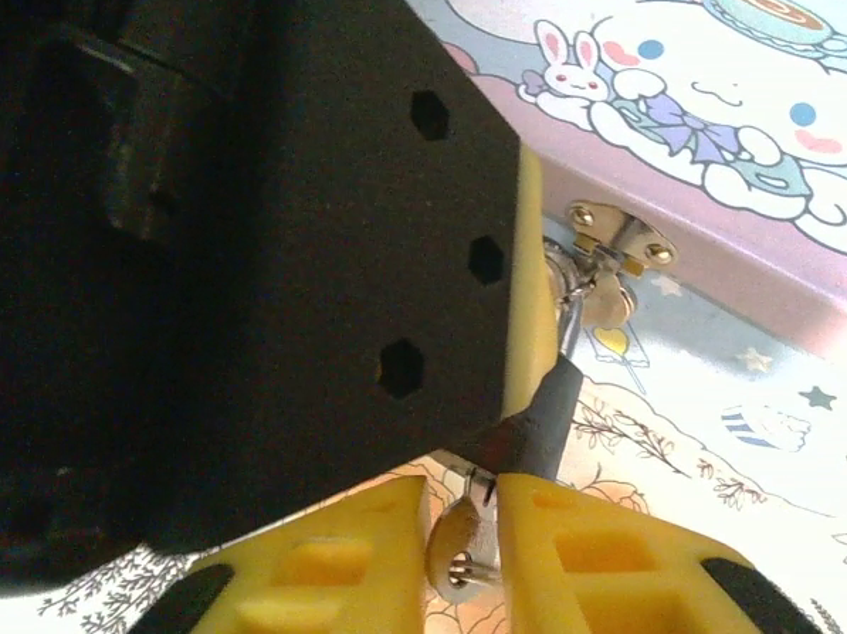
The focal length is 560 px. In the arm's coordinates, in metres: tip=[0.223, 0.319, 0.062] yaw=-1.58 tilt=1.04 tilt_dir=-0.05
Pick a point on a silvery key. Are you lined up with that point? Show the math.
Silvery key: pixel (457, 556)
Going straight down, the gripper lands at: (465, 504)
Offset right in the picture ≈ -0.002 m
Offset up in the picture ≈ -0.008 m
Picture right, in the arm's axes = (cos(yaw), sin(yaw)) = (cos(-1.58), sin(-1.58)) = (-0.009, -1.000)
Picture up, in the arm's axes = (-sin(yaw), cos(yaw)) = (1.000, -0.009)
Move = offset right · picture right + offset up · picture up = -0.002 · (-0.009, -1.000) + (-0.008) · (1.000, -0.009) = (-0.008, 0.002) m
Goal = tip + move = (0.223, 0.319) + (-0.008, 0.002) = (0.215, 0.321) m
Distance to move = √((-0.008)² + 0.002²) = 0.008 m
Lined up (within 0.02 m)? 0.008 < 0.02, so yes
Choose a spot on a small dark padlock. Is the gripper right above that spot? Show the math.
Small dark padlock: pixel (551, 400)
Going straight down, the gripper lands at: (465, 504)
Offset right in the picture ≈ 0.015 m
Offset up in the picture ≈ 0.016 m
Picture right, in the arm's axes = (cos(yaw), sin(yaw)) = (cos(-1.58), sin(-1.58)) = (-0.009, -1.000)
Picture up, in the arm's axes = (-sin(yaw), cos(yaw)) = (1.000, -0.009)
Move = offset right · picture right + offset up · picture up = 0.015 · (-0.009, -1.000) + 0.016 · (1.000, -0.009) = (0.016, -0.015) m
Goal = tip + move = (0.223, 0.319) + (0.016, -0.015) = (0.239, 0.304) m
Distance to move = √(0.016² + (-0.015)²) = 0.022 m
Lined up (within 0.02 m)? 0.022 ≥ 0.02, so no
